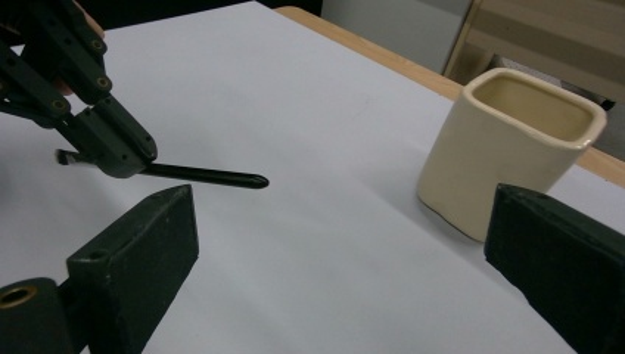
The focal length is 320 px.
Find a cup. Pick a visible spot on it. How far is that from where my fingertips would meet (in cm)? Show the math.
Where the fingertips would meet: at (337, 195), depth ≈ 11.2 cm
Cup: at (522, 126), depth ≈ 19.2 cm
Forward = object depth - fingertip depth = 19.2 - 11.2 = 8.0 cm
Right of the fingertips ≈ 11.8 cm
Down from the fingertips ≈ -3.7 cm
Total distance = sqrt(forward^2 + right^2 + down^2) = sqrt(8.0^2 + 11.8^2 + (-3.7)^2) = 14.7 cm
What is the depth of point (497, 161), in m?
0.21
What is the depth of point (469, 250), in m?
0.26
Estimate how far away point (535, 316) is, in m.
0.22
